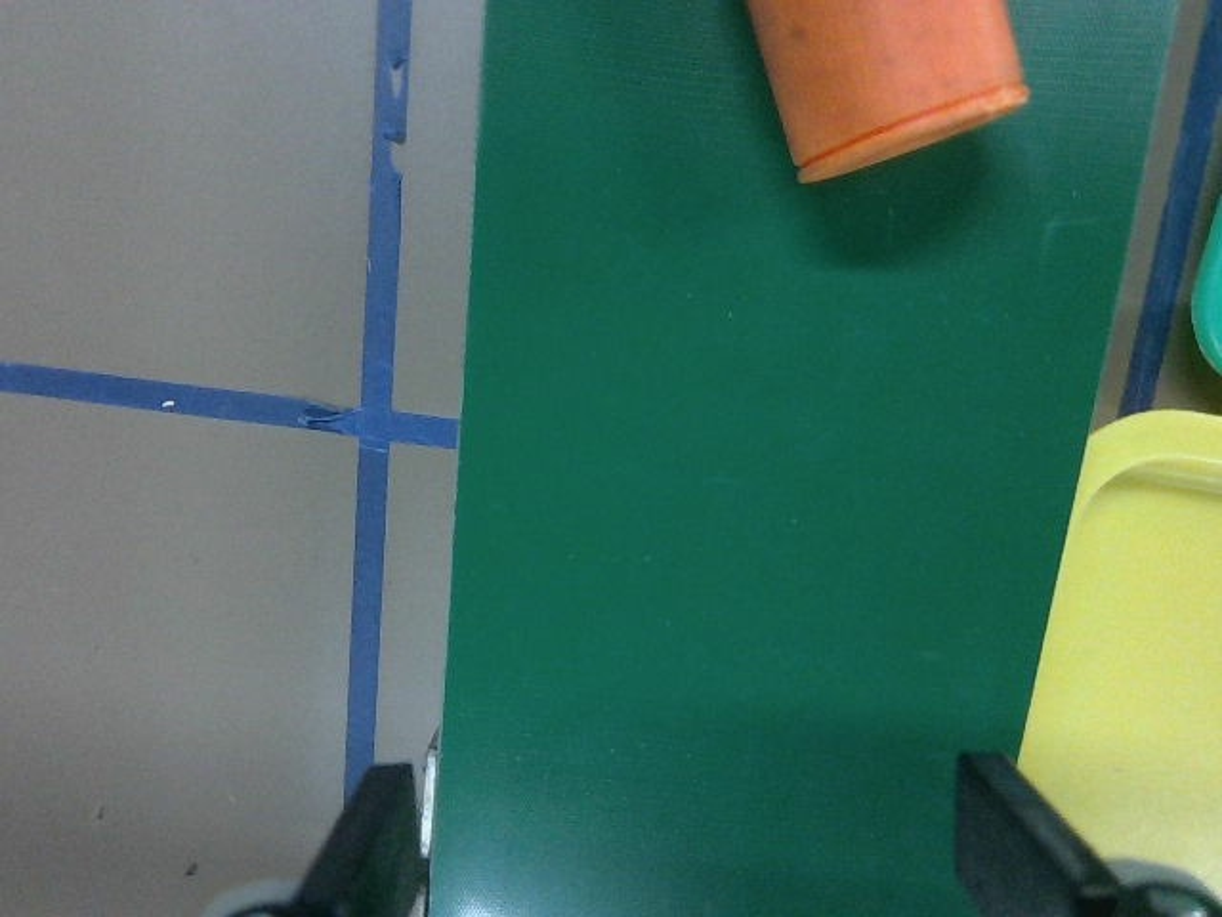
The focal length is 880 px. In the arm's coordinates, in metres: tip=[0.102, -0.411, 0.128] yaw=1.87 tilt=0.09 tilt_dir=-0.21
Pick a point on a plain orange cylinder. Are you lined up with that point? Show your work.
Plain orange cylinder: at (875, 81)
Going straight down, the gripper lands at: (674, 648)
Gap right in the image ≈ 0.037 m
Gap up in the image ≈ 0.126 m
Image right, in the arm's axes = (cos(yaw), sin(yaw)) = (cos(1.87), sin(1.87)) = (-0.295, 0.956)
Image up, in the arm's axes = (-sin(yaw), cos(yaw)) = (-0.956, -0.295)
Move = gap right * image right + gap up * image up = 0.037 * (-0.295, 0.956) + 0.126 * (-0.956, -0.295) = (-0.131, -0.002) m
Goal = tip + move = (0.102, -0.411) + (-0.131, -0.002) = (-0.029, -0.413) m
Length of the move = sqrt((-0.131)^2 + (-0.002)^2) = 0.131 m
Lined up (within 0.02 m)? 0.131 >= 0.02, so no
